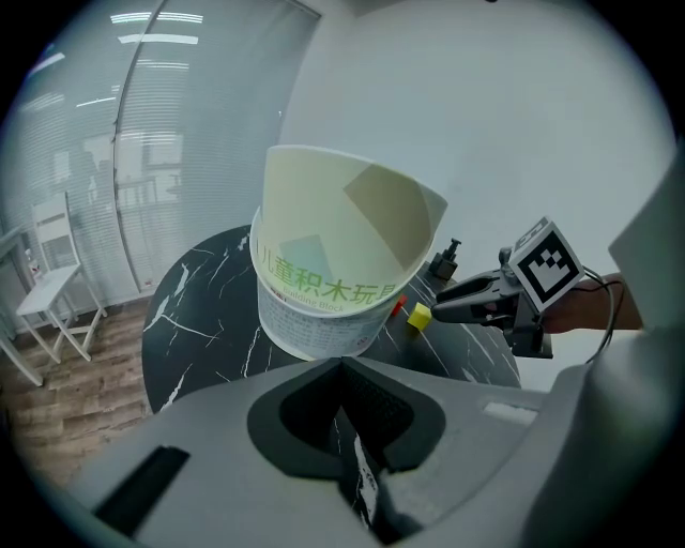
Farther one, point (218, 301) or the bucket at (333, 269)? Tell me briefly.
Point (218, 301), I'd say.
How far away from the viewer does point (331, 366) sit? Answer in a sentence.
I'd estimate 9.4 cm.
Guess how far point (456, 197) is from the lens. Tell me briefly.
57.3 cm.
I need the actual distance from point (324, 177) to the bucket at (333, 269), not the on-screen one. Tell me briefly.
Best guess: 5.5 cm.
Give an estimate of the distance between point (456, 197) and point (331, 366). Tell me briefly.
Approximately 79.8 cm.
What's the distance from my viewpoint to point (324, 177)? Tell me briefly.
Depth: 7.8 cm.
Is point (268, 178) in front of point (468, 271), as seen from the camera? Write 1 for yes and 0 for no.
1
